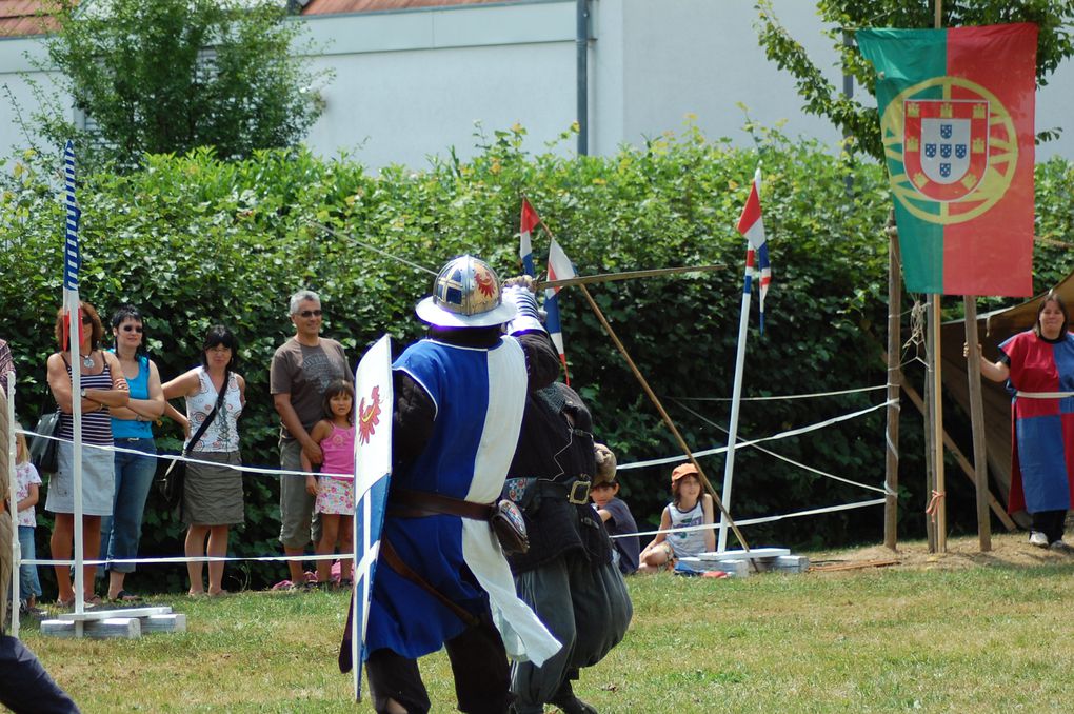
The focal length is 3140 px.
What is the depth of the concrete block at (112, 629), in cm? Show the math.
Edge pixels: (83, 628), (141, 628)
Real size ≈ 28.0 cm
Size in pixels = 141 − 83 = 58 px
Distance = focal length × real size / size in pixels = 3140 × 28.0 / 58 = 1515.9 cm
